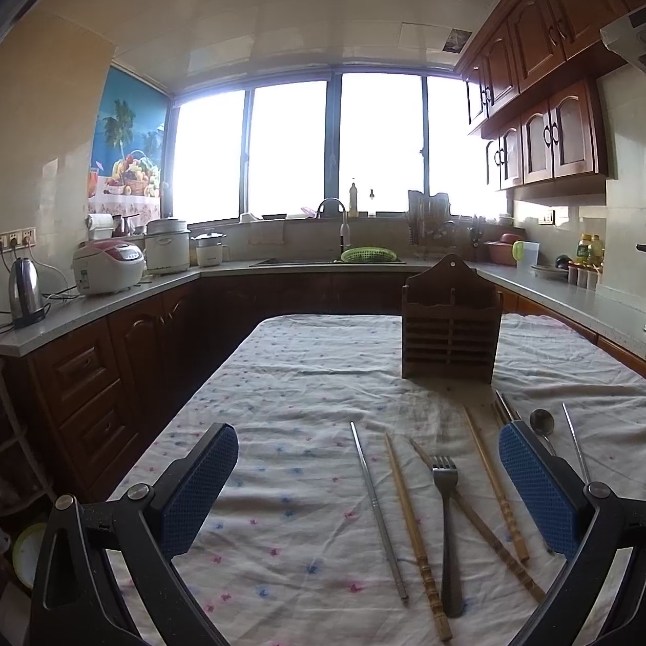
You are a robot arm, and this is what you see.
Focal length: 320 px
<question>Is the pixel column number of the wooden slatted utensil holder at (448, 331) lower than that of the image's centre column?</question>
<answer>no</answer>
<question>Would panning the wrist camera slightly left bring the wooden slatted utensil holder at (448, 331) nearer the image centre?</question>
<answer>no</answer>
